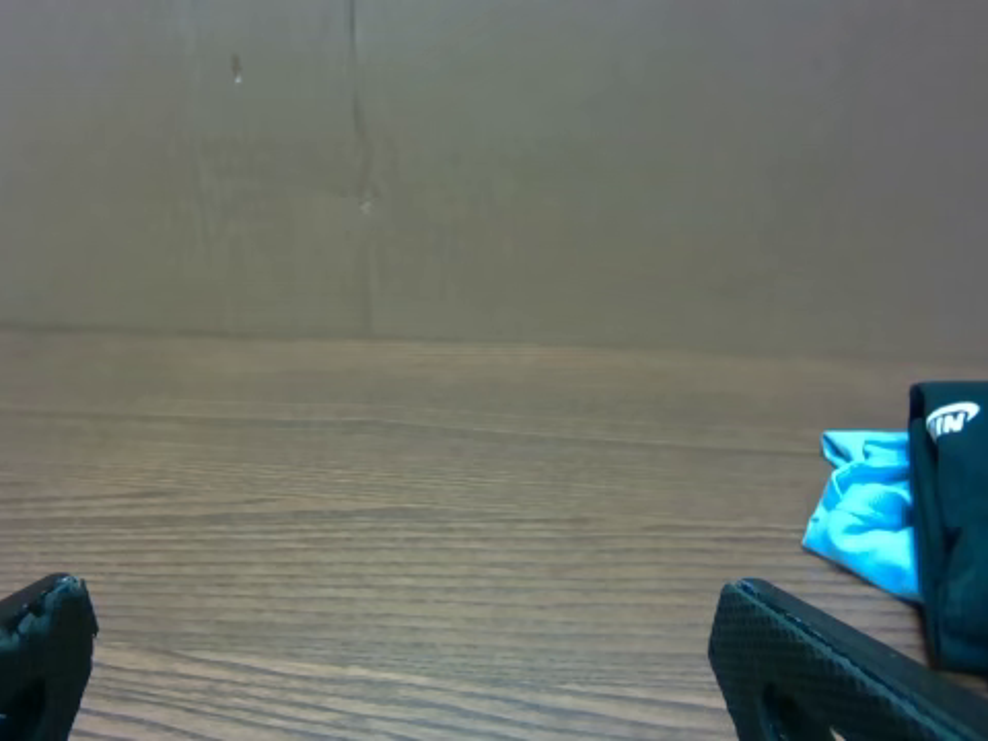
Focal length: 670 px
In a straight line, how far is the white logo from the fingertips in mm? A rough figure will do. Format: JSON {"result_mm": 389}
